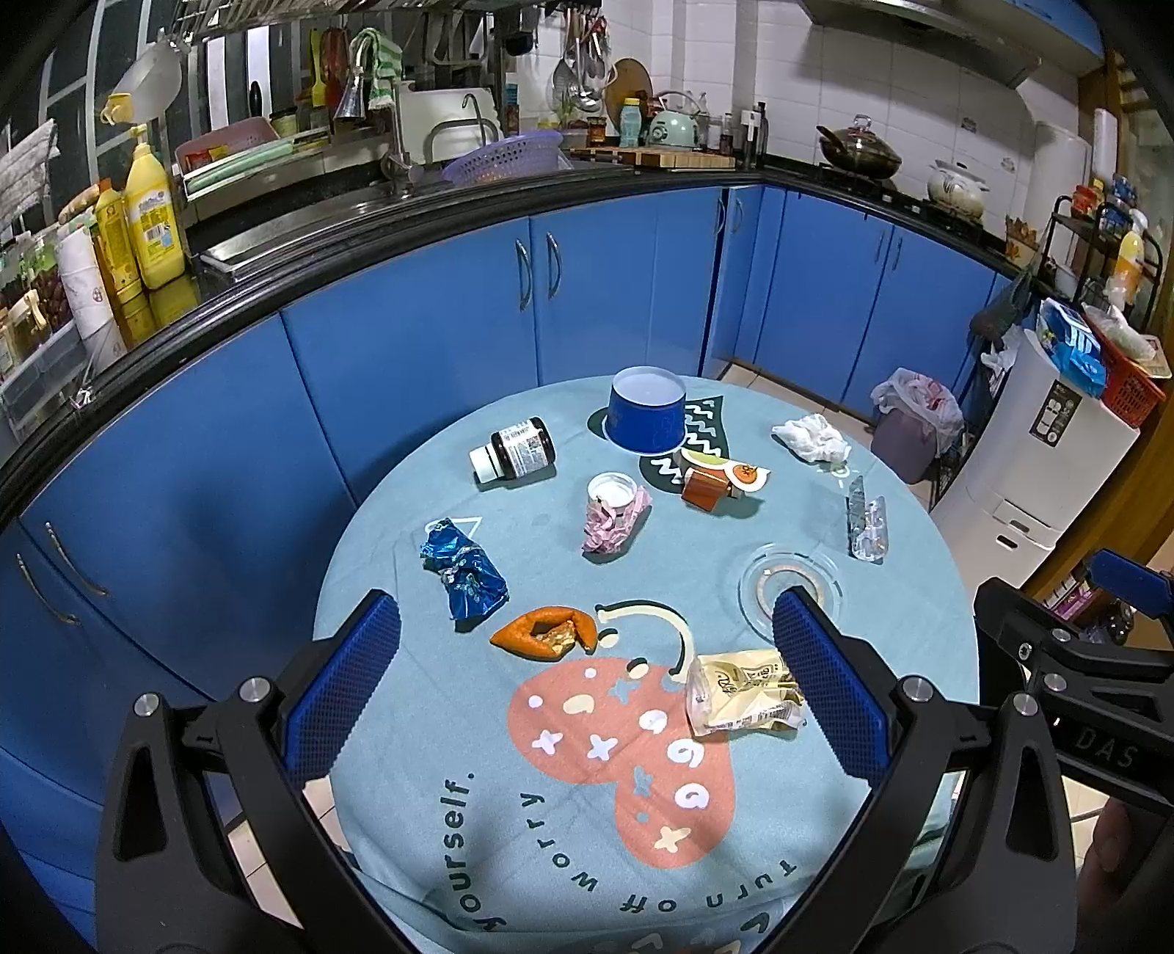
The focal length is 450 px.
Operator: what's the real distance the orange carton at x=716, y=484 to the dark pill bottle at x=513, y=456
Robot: 16.8 centimeters.
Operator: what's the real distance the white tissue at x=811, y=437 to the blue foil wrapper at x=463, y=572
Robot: 35.5 centimeters.
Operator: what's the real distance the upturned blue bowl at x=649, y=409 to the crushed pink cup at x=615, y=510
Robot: 10.5 centimeters.
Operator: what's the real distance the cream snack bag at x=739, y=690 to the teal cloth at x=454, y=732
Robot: 17.5 centimeters.
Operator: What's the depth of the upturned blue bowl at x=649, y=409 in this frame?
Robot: 40.1 centimeters.
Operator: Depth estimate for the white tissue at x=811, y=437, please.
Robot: 42.2 centimeters.
